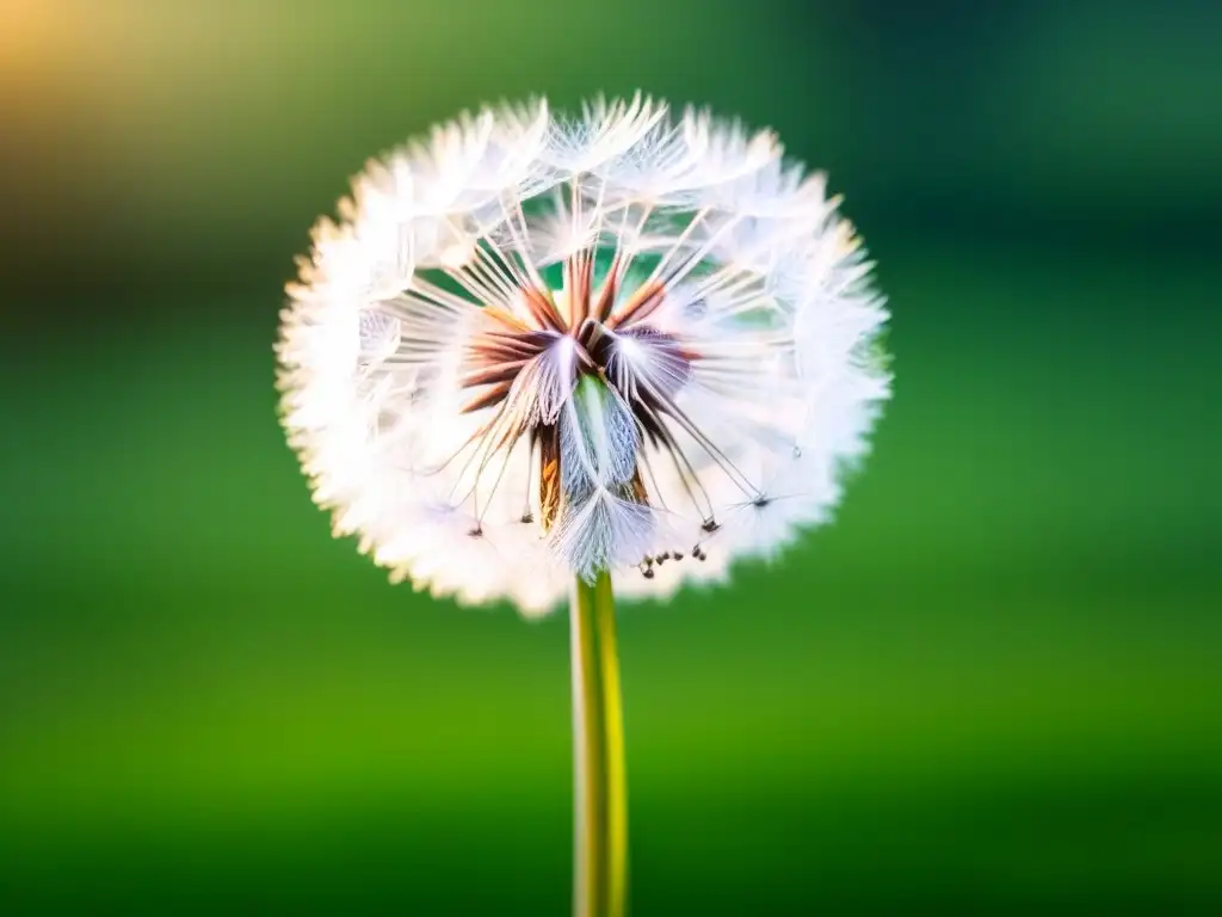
In this image, the depth of the dandelion seed at [566, 315] is roughly 118 millimeters.
Point [434, 365] and point [1012, 712] differ in depth, and the closer of them is point [434, 365].
In camera coordinates, point [85, 41] has a depth of 162 millimeters.
